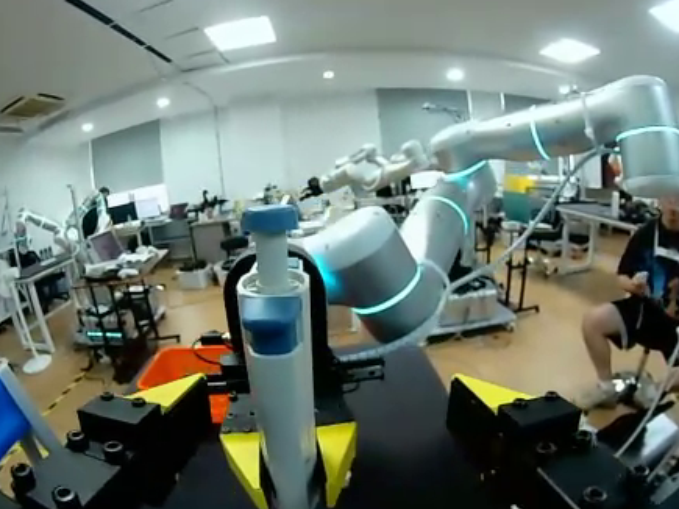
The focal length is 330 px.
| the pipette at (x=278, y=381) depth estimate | 0.11 metres |
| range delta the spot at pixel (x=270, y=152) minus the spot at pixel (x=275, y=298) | 4.88 metres |
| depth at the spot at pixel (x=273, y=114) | 4.83 metres |
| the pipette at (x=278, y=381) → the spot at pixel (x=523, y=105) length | 6.79 metres |
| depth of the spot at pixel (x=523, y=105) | 5.14 metres |
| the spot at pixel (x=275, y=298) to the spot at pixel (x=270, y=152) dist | 5.25 metres |
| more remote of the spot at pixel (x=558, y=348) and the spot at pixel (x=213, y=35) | the spot at pixel (x=213, y=35) |
